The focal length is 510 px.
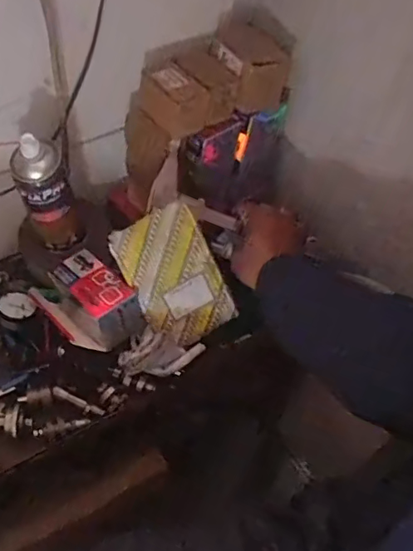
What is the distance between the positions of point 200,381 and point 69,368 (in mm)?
224

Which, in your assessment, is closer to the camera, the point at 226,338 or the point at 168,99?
the point at 168,99

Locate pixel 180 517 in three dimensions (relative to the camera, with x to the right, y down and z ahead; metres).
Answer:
(-0.036, 0.385, 0.751)

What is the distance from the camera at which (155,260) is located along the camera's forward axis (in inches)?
25.46

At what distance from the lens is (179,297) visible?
663mm

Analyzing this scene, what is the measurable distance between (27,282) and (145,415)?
28.2 centimetres

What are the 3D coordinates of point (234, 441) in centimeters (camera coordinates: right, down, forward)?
(4.6, 26.9, 79.9)

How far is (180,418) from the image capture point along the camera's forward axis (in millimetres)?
792

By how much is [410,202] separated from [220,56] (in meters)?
0.296

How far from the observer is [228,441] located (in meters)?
0.798

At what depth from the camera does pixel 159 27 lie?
2.549ft

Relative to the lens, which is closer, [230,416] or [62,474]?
[62,474]

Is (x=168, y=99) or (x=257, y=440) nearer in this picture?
(x=168, y=99)

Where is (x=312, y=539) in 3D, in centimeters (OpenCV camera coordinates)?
(16.3, 39.8, 73.3)

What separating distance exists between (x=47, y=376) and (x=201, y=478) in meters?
0.307

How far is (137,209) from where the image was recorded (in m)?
0.821

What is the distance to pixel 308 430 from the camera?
798 millimetres

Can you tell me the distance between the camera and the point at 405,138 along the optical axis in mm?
667

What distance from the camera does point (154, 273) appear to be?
65.1cm

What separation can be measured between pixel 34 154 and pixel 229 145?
0.265 metres

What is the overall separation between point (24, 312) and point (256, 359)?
0.357m
